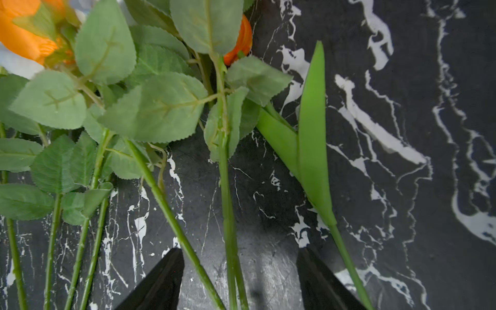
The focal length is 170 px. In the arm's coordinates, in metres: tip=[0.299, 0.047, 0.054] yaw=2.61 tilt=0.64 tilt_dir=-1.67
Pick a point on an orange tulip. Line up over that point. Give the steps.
Orange tulip: at (245, 39)
Where the gripper would land: (257, 233)
Error right in the image ≈ -0.002 m
Error up in the image ≈ 0.130 m
Image right, in the arm's axes = (cos(yaw), sin(yaw)) = (cos(2.61), sin(2.61)) = (-0.862, 0.507)
Image up, in the arm's axes = (-sin(yaw), cos(yaw)) = (-0.507, -0.862)
Move = error right · image right + error up · image up = -0.002 · (-0.862, 0.507) + 0.130 · (-0.507, -0.862) = (-0.064, -0.113) m
New position = tip + move = (0.299, 0.047) + (-0.064, -0.113) = (0.235, -0.066) m
Distance to move = √((-0.064)² + (-0.113)²) = 0.130 m
Already lined up (within 0.02 m)? 0.130 ≥ 0.02, so no
